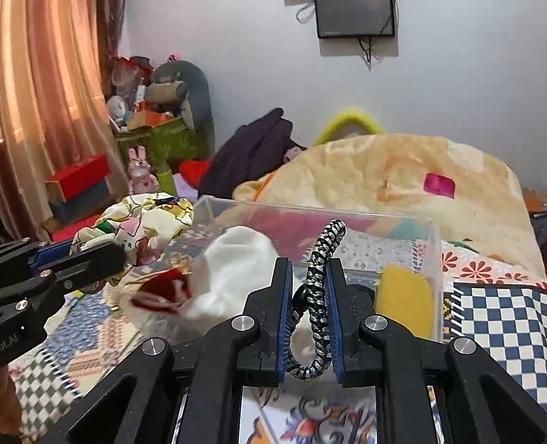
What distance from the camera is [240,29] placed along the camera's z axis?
4.641ft

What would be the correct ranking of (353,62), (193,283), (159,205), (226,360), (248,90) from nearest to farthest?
1. (226,360)
2. (159,205)
3. (193,283)
4. (353,62)
5. (248,90)

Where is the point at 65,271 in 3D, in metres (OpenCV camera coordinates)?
(-0.109, 0.028, 0.120)

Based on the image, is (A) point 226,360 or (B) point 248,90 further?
(B) point 248,90

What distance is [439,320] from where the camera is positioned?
0.482 ft

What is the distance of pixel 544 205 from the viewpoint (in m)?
0.946

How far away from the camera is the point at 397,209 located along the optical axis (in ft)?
1.897

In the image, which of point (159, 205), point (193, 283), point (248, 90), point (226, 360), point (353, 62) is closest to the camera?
point (226, 360)

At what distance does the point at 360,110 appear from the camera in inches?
55.69

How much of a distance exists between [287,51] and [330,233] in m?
1.578

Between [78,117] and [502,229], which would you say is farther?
[78,117]

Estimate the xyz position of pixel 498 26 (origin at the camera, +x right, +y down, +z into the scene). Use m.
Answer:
(1.080, -0.948, 0.836)

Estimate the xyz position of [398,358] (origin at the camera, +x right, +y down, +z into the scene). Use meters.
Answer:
(0.031, 0.036, 0.064)

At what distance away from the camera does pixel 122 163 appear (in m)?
1.671

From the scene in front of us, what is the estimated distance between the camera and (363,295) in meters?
0.096

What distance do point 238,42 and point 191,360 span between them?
177.6 centimetres

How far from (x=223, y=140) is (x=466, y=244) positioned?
66.92 inches

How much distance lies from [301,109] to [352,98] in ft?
1.004

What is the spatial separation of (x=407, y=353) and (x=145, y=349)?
0.071 meters

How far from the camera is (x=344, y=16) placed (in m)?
1.110

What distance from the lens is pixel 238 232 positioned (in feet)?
0.742

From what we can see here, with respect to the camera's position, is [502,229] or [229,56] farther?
[229,56]

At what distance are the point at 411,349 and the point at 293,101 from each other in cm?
164.4
